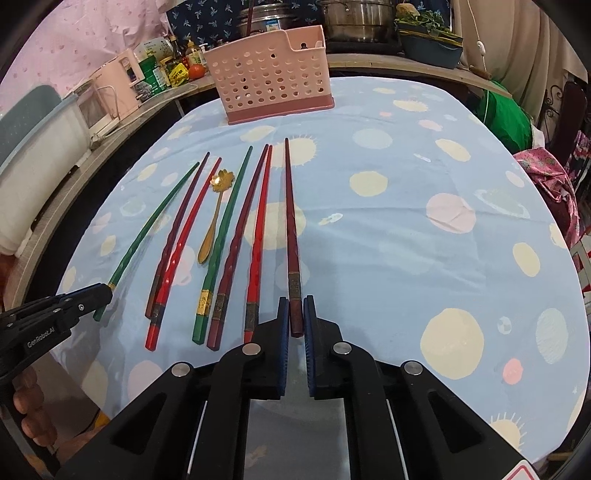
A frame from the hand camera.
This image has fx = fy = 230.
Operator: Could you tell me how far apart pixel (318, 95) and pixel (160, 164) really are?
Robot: 28.0 cm
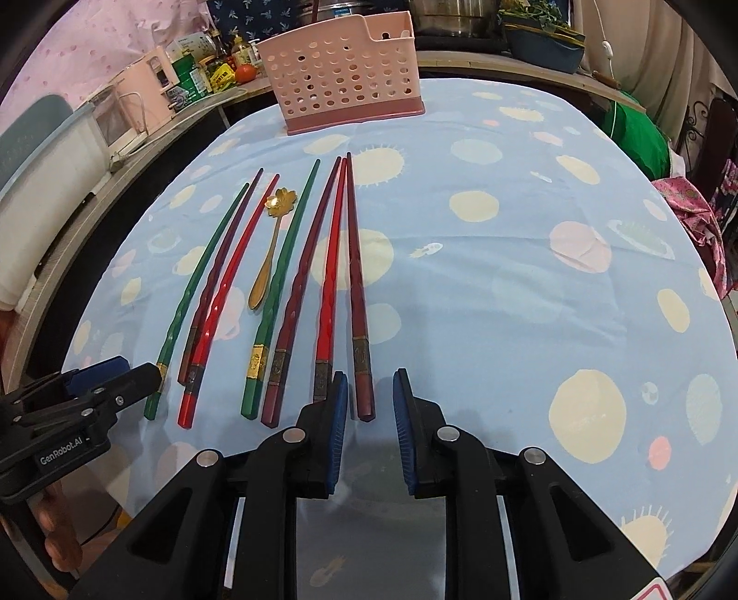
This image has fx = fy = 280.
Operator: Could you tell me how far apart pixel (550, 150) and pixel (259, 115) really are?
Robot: 52.6 cm
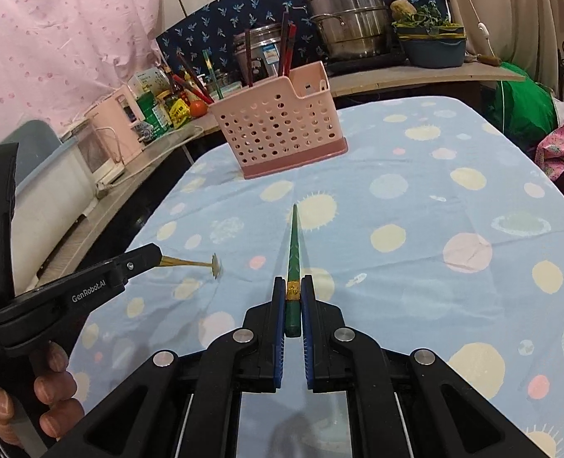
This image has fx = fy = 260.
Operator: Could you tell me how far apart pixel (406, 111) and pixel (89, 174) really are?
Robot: 73.7 cm
